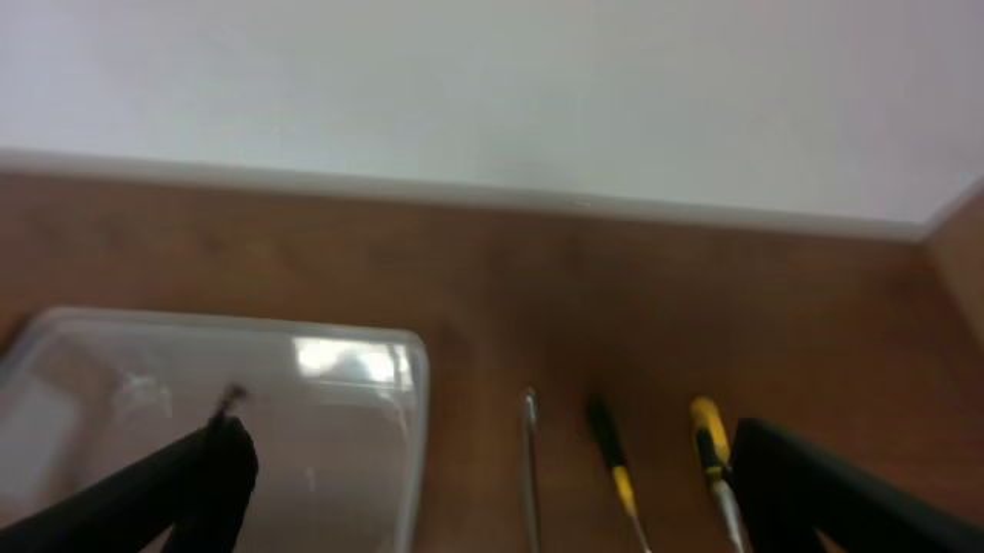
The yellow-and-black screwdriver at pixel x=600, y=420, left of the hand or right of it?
right

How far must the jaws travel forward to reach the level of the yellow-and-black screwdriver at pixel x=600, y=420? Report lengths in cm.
29.8

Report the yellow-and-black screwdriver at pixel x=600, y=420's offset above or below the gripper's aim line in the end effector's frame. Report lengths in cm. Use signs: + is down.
24.8

